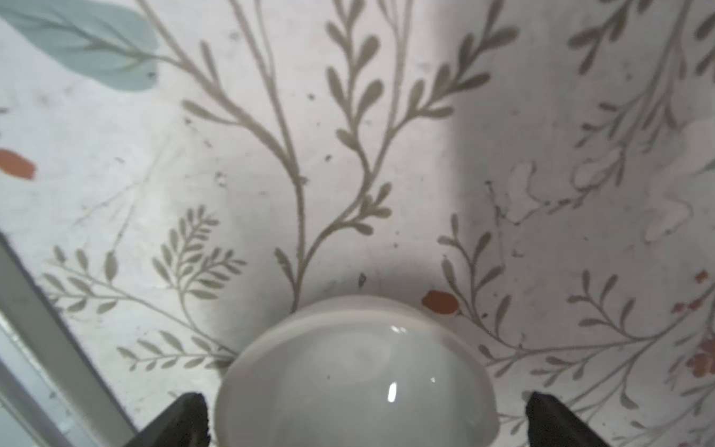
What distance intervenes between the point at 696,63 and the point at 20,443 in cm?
20.9

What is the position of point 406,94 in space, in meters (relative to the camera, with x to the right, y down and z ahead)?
(0.010, -0.025, 0.073)

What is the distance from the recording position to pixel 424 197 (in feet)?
0.275

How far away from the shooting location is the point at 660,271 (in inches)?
3.73

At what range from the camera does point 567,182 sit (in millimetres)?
83

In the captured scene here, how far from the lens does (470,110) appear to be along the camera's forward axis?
75 mm

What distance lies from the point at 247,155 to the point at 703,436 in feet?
0.590

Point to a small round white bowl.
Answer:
(354,410)

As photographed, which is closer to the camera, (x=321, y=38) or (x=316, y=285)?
(x=321, y=38)

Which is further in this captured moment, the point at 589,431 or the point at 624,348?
the point at 624,348

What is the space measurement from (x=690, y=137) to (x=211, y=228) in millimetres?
113

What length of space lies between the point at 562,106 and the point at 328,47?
0.168 ft

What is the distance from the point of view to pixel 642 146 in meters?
0.079

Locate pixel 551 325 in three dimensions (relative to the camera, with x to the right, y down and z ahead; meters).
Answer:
(0.056, 0.027, 0.102)

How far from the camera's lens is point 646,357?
0.358 ft

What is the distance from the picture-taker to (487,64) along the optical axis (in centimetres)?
7.1

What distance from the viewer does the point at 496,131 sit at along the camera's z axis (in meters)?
0.077

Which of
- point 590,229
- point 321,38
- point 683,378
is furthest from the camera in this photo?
point 683,378
